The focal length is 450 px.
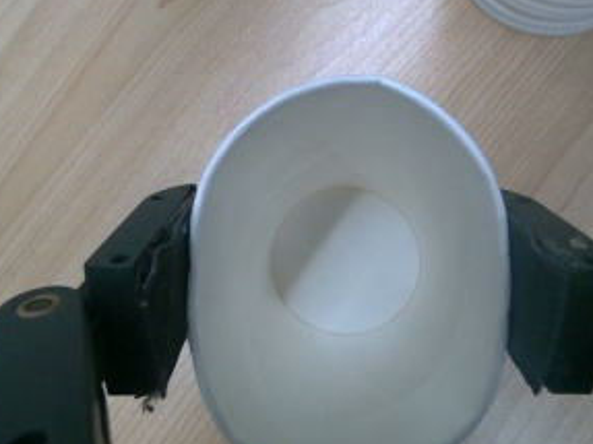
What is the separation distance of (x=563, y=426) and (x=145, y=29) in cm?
21.4

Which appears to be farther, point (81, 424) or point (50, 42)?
point (50, 42)

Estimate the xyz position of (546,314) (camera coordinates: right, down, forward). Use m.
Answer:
(0.042, 0.016, 0.074)

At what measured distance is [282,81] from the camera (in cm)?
17.0

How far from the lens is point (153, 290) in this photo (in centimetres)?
7.3

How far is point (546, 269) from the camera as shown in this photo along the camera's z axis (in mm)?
74

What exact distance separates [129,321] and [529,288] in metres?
0.069

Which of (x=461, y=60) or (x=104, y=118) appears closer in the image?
(x=461, y=60)

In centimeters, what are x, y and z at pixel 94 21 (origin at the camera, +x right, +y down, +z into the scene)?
(-8.3, -8.2, 18.3)

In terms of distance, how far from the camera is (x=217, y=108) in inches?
6.83

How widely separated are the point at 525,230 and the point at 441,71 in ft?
0.327

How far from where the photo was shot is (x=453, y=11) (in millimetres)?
162

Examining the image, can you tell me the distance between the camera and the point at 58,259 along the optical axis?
18.1 centimetres

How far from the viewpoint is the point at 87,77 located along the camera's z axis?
0.182m

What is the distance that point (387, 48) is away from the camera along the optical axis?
16.5cm

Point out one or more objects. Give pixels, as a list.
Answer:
- single white paper cup (346,286)

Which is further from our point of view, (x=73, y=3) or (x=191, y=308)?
(x=73, y=3)
